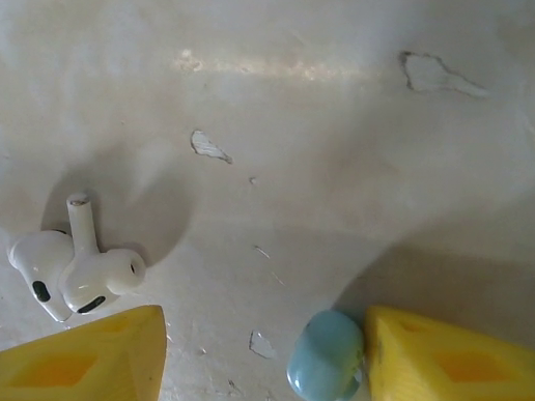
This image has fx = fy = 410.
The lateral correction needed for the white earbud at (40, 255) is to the left.
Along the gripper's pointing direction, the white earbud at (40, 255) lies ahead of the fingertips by 25 mm.
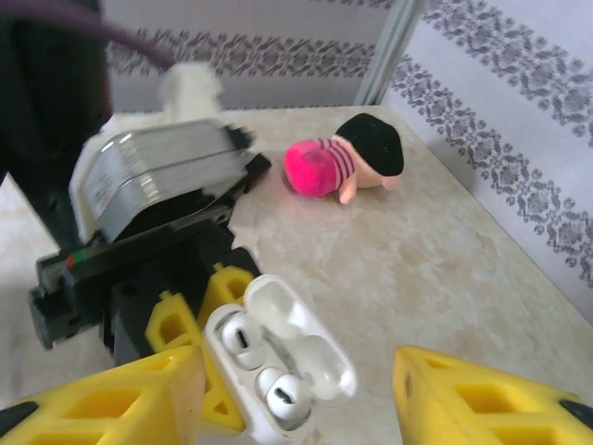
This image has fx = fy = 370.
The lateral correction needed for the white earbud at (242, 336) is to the left.
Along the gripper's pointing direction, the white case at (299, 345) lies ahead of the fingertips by 45 mm.
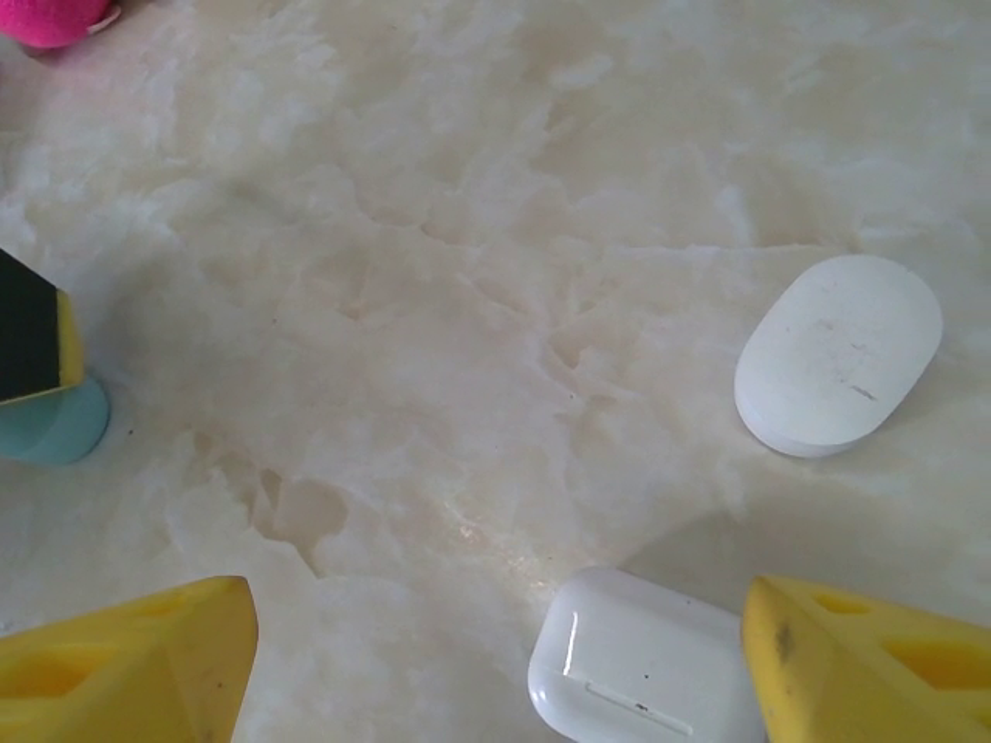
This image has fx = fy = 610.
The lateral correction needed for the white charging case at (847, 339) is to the right.
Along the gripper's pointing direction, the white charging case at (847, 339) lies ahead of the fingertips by 80 mm.
